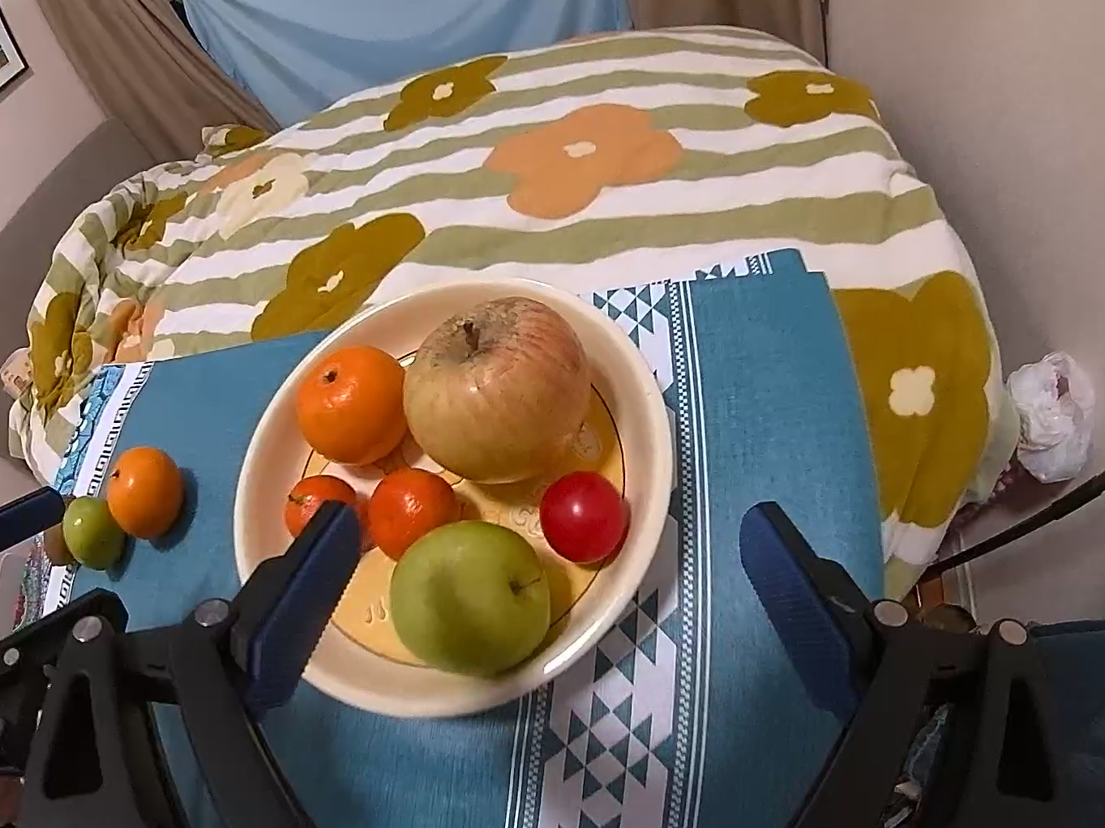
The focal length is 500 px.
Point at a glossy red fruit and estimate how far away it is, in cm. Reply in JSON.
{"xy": [584, 511], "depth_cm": 16.4}
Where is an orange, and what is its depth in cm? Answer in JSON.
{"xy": [349, 398], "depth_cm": 20.1}
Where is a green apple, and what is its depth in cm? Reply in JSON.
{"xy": [471, 591], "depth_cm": 13.7}
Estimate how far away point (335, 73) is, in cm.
124.6
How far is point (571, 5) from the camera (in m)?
1.10
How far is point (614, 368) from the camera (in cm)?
20.1
